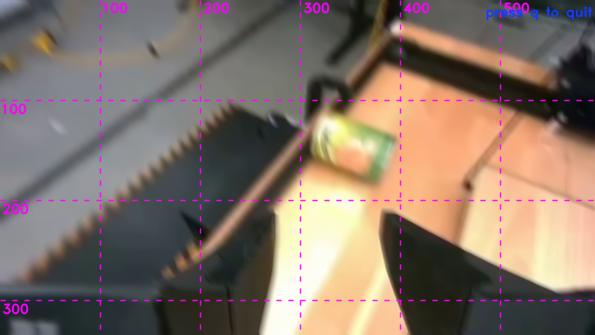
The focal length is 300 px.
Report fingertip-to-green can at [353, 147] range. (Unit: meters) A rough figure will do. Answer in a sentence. The green can at [353, 147] sits 0.29 meters from the gripper's fingertips.
